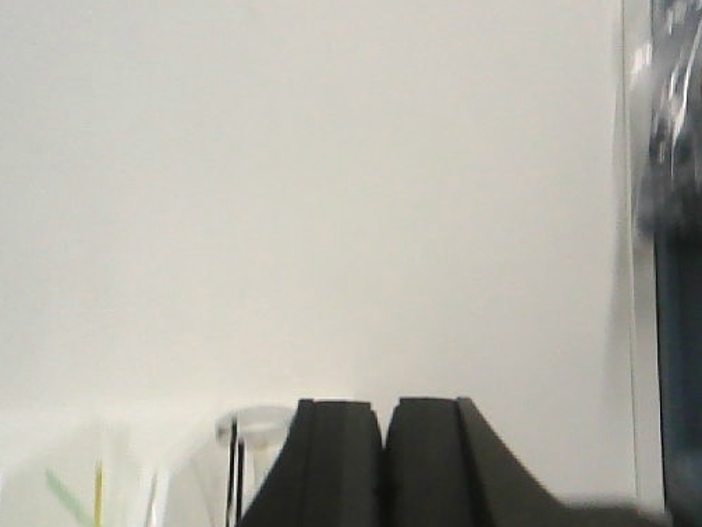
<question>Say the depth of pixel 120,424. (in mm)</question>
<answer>811</answer>
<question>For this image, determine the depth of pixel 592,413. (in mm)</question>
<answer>753</answer>
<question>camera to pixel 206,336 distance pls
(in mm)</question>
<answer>798</answer>
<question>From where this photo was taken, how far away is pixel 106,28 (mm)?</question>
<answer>773</answer>
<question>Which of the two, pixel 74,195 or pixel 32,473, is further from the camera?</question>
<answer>pixel 74,195</answer>
